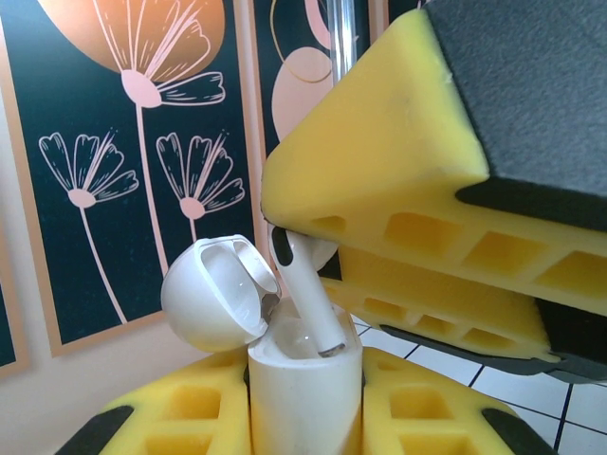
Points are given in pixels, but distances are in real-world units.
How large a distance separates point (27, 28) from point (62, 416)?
0.429 metres

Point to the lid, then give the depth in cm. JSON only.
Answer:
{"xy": [216, 297], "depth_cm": 7.4}

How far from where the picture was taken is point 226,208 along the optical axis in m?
0.596

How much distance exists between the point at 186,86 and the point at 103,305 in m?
0.316

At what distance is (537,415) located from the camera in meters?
0.418

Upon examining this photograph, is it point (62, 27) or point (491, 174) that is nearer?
point (491, 174)

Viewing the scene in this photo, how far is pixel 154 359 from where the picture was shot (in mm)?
512

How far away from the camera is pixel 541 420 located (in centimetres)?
40.9

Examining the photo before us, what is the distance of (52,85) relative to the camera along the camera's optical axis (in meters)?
0.409

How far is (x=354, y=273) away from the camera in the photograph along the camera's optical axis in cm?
8.3

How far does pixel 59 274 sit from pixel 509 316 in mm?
470

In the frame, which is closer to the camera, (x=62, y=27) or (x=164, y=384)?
(x=164, y=384)

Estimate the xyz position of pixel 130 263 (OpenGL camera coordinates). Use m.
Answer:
(-0.222, -0.043, -0.484)

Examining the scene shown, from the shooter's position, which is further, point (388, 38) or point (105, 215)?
point (105, 215)

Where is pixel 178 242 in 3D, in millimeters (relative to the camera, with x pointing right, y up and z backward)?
(-176, -18, -536)

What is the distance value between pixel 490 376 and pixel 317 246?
530mm

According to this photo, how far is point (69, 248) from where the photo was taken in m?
0.429

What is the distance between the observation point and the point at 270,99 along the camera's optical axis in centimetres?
65.7
